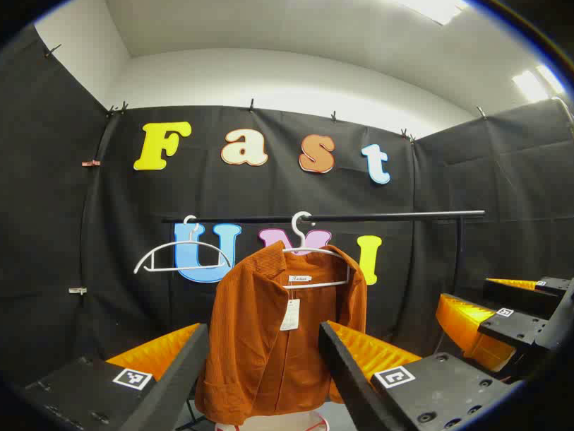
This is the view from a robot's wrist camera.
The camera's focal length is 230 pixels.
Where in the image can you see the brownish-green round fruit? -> Not in this picture
